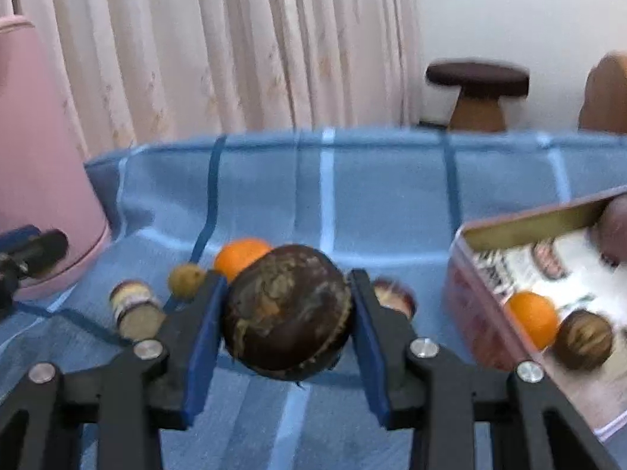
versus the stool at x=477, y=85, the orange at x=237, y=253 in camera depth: closer
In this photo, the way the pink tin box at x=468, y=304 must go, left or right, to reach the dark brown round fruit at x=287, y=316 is left.
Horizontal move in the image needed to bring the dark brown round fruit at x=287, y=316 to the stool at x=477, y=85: right.
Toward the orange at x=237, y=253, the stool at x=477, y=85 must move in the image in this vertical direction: down.
